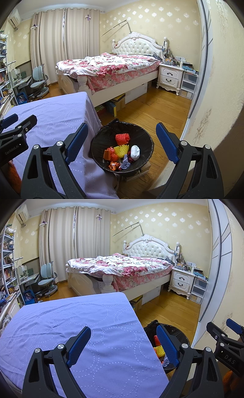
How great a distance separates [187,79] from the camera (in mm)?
1494

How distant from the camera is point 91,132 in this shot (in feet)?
1.24

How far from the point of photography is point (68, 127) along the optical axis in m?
0.28

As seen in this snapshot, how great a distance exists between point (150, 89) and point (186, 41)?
56.44 inches

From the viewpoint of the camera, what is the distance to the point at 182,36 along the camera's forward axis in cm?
143.8

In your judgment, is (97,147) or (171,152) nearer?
(171,152)

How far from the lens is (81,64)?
1.12 meters

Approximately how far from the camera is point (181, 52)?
5.324ft

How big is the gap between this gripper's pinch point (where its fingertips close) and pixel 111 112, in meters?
1.12

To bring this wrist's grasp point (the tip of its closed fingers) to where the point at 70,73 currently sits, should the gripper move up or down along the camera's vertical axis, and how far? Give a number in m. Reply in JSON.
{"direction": "up", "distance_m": 0.319}

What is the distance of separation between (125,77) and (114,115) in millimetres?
501

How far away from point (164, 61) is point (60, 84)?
8.345 feet

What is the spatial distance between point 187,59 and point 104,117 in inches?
81.28

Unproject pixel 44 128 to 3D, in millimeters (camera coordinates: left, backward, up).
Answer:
(307, -261, -114)

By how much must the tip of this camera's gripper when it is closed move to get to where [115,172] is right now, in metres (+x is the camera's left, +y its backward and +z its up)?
(0.026, -0.125, -0.219)

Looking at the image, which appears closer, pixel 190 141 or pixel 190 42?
pixel 190 141

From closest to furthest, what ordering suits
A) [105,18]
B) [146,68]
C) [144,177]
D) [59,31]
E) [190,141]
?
[190,141] < [144,177] < [146,68] < [59,31] < [105,18]

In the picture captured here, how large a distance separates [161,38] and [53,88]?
319.4cm

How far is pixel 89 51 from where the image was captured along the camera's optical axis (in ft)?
9.44

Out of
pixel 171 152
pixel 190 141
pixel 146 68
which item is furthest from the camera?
pixel 146 68

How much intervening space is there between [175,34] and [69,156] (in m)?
2.48

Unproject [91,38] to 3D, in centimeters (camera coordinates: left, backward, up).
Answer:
(108.8, -270.8, 215.1)

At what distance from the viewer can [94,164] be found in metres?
0.24

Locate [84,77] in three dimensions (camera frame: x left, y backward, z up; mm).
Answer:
(320, -739, 184)

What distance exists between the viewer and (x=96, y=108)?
46.39 inches

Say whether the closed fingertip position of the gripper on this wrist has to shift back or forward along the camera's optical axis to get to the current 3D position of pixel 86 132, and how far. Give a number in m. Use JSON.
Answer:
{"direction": "back", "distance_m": 0.024}

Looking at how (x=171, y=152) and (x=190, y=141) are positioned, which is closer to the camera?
(x=171, y=152)
